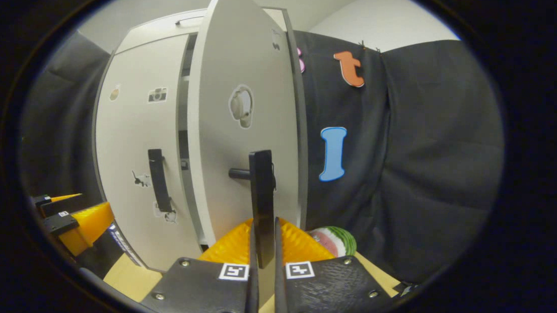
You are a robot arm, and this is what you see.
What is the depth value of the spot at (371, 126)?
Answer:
29.9 in
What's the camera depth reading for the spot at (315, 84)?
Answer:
26.5 in
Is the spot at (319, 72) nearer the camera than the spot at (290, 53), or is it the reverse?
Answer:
the spot at (290, 53)
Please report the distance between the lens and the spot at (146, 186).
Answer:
9.0 in
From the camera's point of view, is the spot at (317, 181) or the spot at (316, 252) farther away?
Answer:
the spot at (317, 181)
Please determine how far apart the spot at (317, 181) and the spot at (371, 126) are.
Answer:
17.7 in
